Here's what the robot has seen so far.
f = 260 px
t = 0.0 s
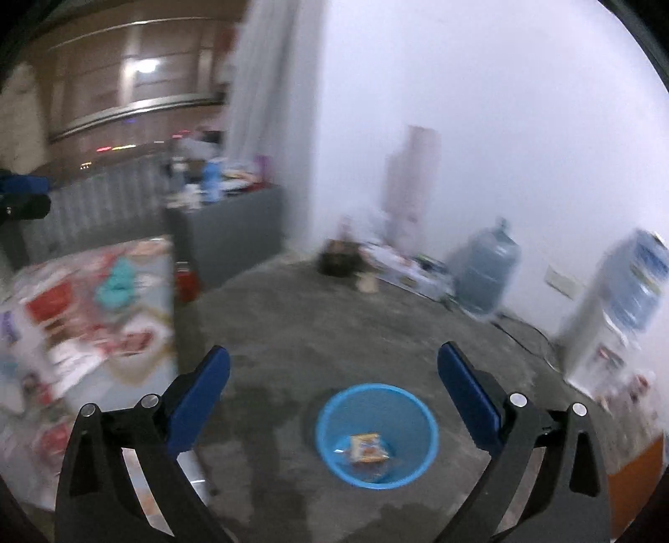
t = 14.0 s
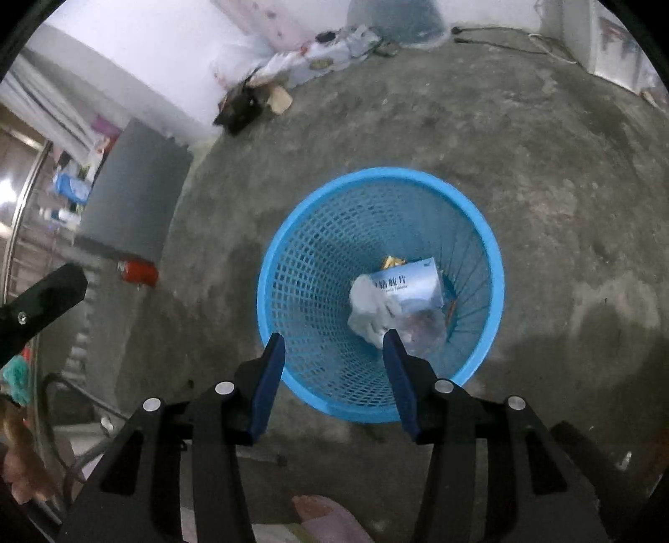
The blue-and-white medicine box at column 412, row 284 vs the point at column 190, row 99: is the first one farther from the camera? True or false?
false

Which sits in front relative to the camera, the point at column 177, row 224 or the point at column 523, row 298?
the point at column 523, row 298

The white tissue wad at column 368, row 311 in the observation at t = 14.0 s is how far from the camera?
36.2 centimeters

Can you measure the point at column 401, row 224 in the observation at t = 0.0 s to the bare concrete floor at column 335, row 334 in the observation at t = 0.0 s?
73.9 centimeters

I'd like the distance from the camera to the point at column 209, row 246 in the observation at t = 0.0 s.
103.3 centimeters

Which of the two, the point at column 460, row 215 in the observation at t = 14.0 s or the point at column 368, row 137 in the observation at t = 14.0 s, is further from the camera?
the point at column 368, row 137 in the observation at t = 14.0 s

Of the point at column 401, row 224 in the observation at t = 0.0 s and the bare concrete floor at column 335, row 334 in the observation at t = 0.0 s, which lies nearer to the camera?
the bare concrete floor at column 335, row 334 in the observation at t = 0.0 s

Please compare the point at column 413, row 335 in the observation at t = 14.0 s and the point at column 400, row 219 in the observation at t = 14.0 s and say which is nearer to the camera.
the point at column 400, row 219 in the observation at t = 14.0 s

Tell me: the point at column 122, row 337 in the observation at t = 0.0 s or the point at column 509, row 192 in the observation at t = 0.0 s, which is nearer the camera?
the point at column 122, row 337 in the observation at t = 0.0 s

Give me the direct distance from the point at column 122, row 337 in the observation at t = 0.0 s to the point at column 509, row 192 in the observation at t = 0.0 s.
141.7 centimeters

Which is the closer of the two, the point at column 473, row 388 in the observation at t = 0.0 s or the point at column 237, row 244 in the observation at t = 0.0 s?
the point at column 473, row 388 in the observation at t = 0.0 s

